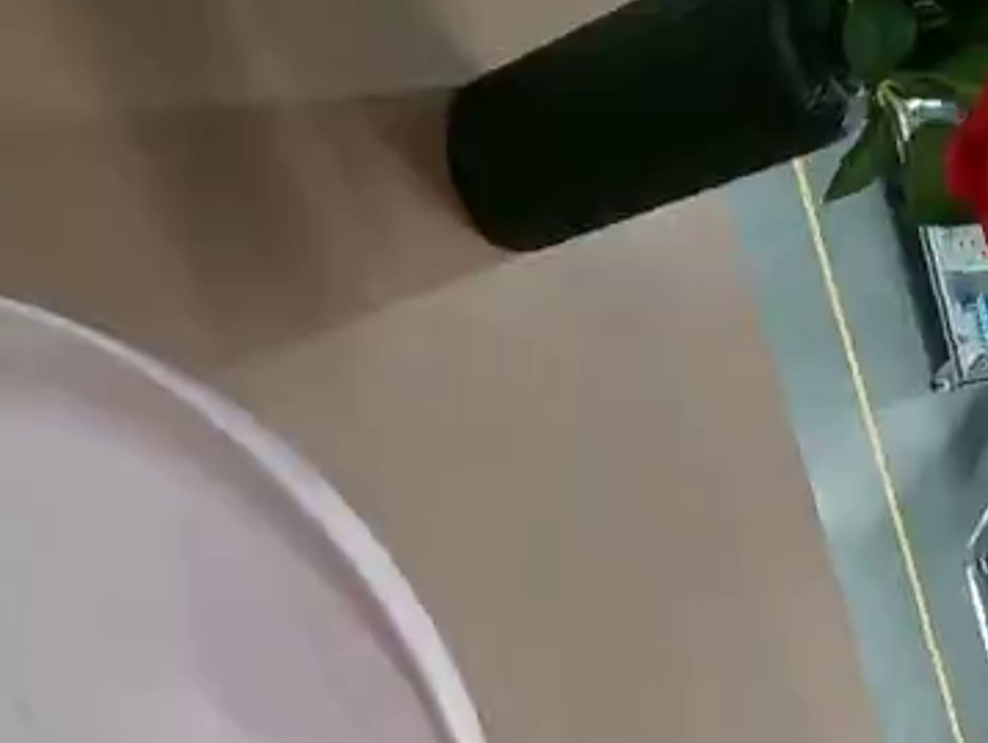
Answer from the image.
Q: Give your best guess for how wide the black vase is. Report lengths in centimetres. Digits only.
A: 9.0
